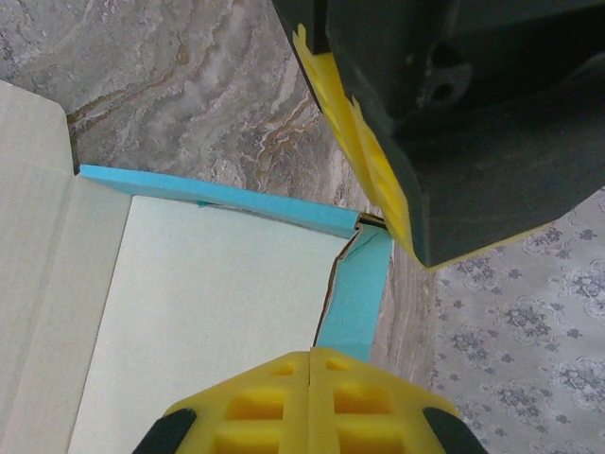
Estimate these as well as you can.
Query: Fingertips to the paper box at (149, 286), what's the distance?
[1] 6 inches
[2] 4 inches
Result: 2
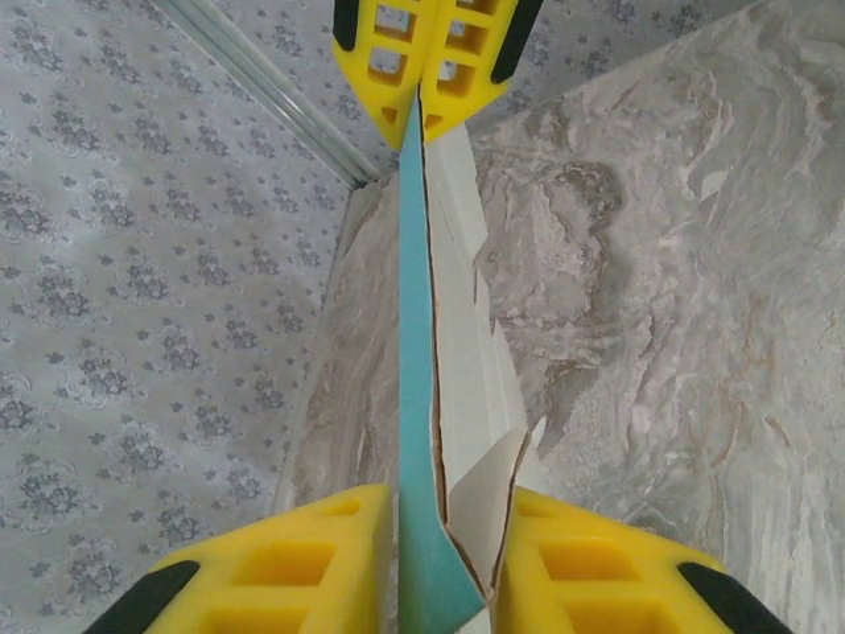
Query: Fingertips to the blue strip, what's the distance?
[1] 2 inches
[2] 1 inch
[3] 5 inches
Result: 2
